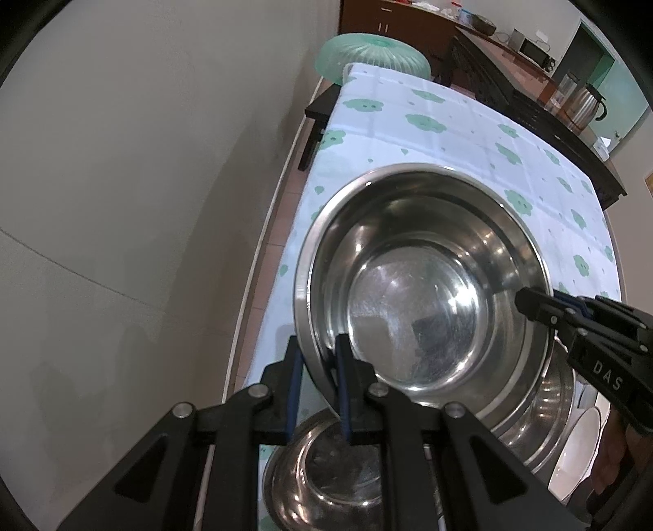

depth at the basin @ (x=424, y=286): 0.178 meters
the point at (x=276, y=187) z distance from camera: 1.046 meters
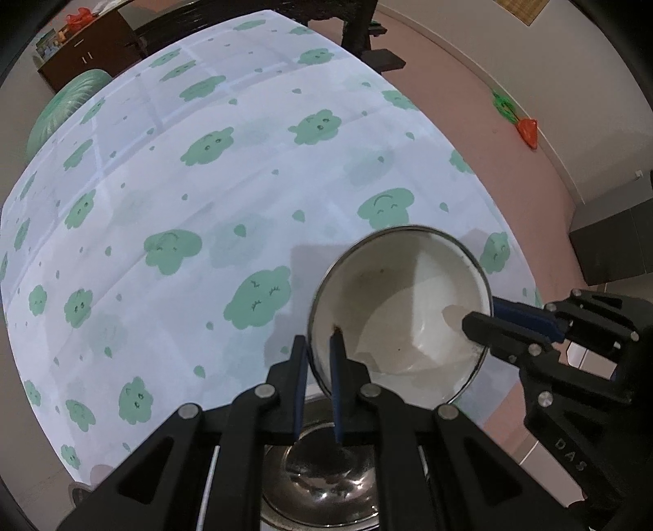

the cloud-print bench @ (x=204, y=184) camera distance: 0.230 meters
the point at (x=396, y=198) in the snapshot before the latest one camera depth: 0.156 meters
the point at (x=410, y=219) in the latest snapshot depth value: 0.248 meters
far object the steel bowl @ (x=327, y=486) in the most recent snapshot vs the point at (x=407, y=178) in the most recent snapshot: the point at (x=407, y=178) in the most recent snapshot
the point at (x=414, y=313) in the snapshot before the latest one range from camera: 0.174 meters
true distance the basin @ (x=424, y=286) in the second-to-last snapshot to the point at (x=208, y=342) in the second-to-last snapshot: 0.642 meters
